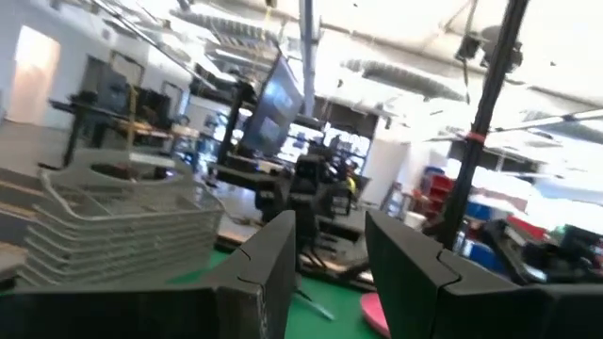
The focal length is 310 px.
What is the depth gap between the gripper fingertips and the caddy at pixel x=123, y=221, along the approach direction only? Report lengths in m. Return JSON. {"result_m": 0.27}
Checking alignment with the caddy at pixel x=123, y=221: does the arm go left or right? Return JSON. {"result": "left"}
